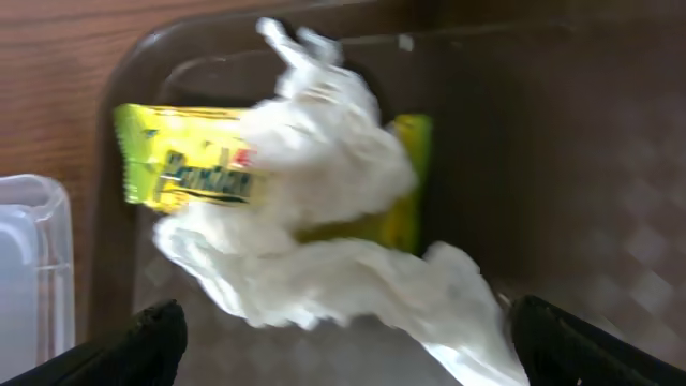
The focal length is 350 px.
Query: If we only count the gripper's forward direction, how far is the brown serving tray at (551, 98) from the fingertips?
A: 76 mm
B: 43 mm
Result: A
Query: How far should you strafe to line up with the brown serving tray at (551, 98)?
A: 86 mm to the right
B: 86 mm to the left
Result: A
